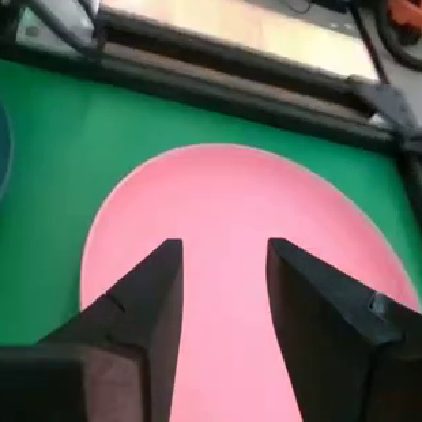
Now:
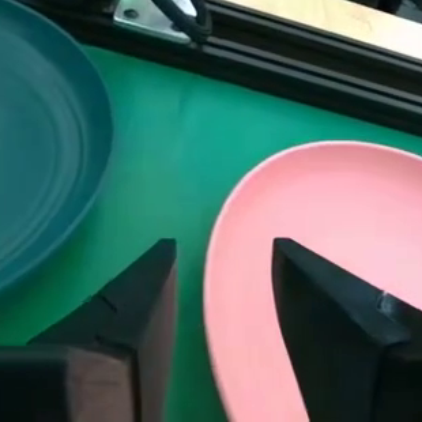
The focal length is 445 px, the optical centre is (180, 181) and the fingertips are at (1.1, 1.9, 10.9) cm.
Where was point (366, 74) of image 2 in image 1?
[248, 75]
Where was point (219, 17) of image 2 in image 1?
[118, 27]
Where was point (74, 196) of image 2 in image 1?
out of view
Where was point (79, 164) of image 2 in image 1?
out of view
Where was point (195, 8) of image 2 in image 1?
[93, 24]
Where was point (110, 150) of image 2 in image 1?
[9, 164]
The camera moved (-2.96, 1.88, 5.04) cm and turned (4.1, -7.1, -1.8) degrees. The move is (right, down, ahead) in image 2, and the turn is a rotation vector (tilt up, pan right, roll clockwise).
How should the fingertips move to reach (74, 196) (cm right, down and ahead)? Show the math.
Match in image 1: out of view, so can't triangulate
Depth ≈ 18.4 cm
Right of the camera = (x - centre x) * depth / focal length = (74 - 180) * 18.4 / 445 = -4.4 cm
Down from the camera = (y - centre y) * depth / focal length = (196 - 181) * 18.4 / 445 = 0.6 cm
From the fingertips = (right, down, depth) - fingertips = (-4.4, 0.6, 18.4) - (1.1, 1.9, 10.9) = (-5.5, -1.3, 7.5) cm
Would closing now pinch that exact spot? no
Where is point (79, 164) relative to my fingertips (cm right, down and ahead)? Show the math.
Match in image 1: out of view, so can't triangulate
Depth ≈ 19.5 cm
Right of the camera = (x - centre x) * depth / focal length = (79 - 180) * 19.5 / 445 = -4.4 cm
Down from the camera = (y - centre y) * depth / focal length = (164 - 181) * 19.5 / 445 = -0.7 cm
From the fingertips = (right, down, depth) - fingertips = (-4.4, -0.7, 19.5) - (1.1, 1.9, 10.9) = (-5.5, -2.6, 8.6) cm
Would closing now pinch that exact spot? no
